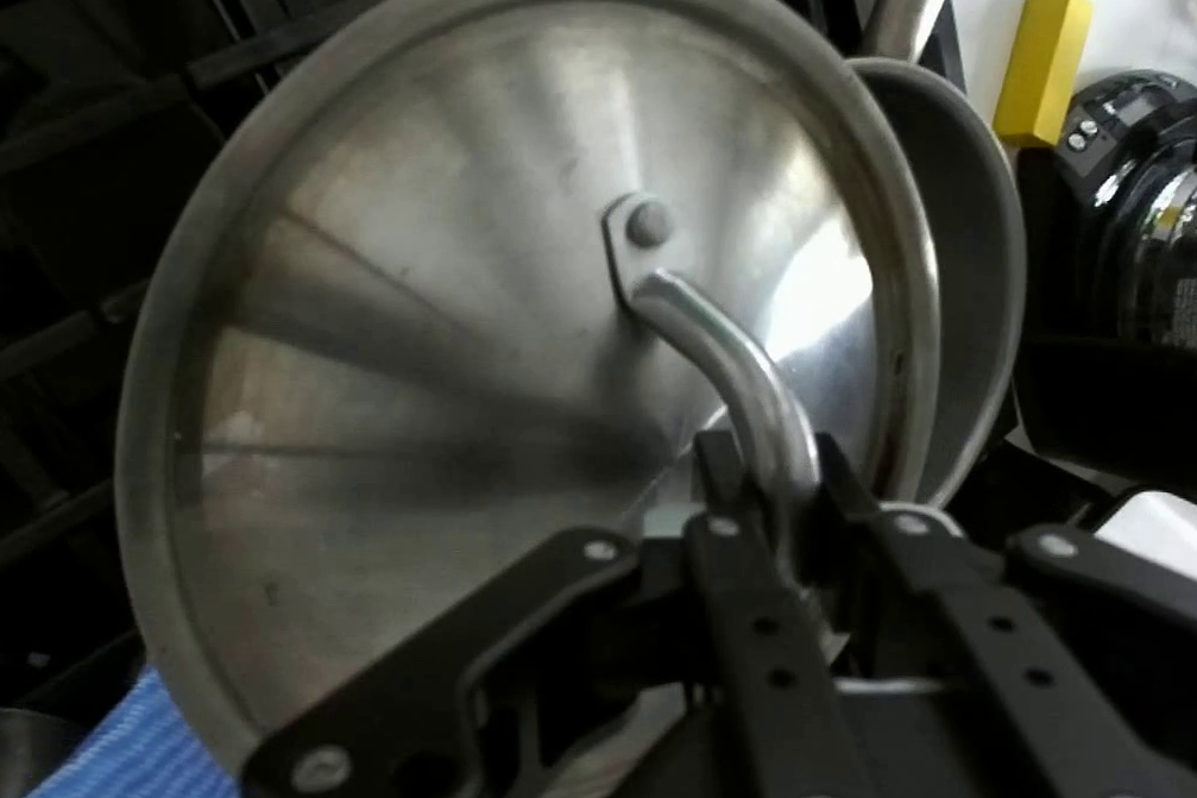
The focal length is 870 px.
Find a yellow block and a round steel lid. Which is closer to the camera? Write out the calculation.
Yellow block: pixel (1059, 11), depth ≈ 49.0 cm
Round steel lid: pixel (404, 401), depth ≈ 15.5 cm
Comparison: 15.5 < 49.0
Closer to the camera: round steel lid
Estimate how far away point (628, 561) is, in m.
0.118
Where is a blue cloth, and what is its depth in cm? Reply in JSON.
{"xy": [140, 772], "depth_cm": 22.8}
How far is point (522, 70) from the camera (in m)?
0.151
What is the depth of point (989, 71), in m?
0.505
